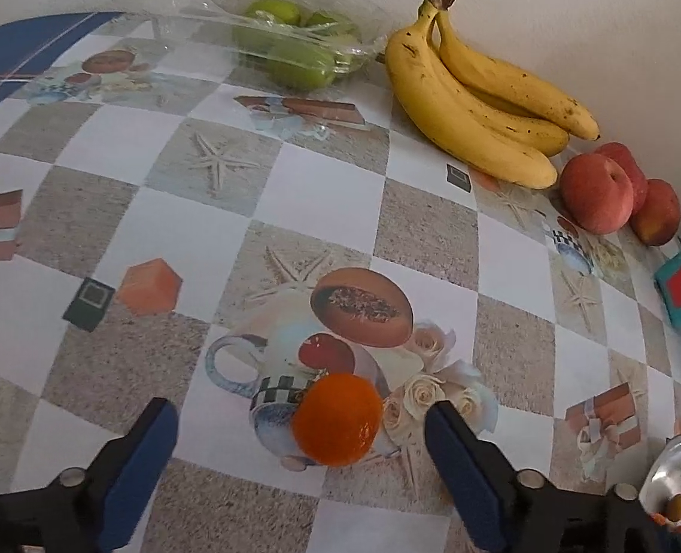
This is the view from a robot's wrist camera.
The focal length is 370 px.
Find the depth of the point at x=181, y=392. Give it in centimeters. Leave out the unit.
13.9
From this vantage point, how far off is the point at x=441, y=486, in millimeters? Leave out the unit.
149
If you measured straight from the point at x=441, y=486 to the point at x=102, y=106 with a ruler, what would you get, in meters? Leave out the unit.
0.310
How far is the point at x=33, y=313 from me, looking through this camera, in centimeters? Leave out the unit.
13.1
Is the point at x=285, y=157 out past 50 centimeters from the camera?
No
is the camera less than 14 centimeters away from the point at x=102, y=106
No
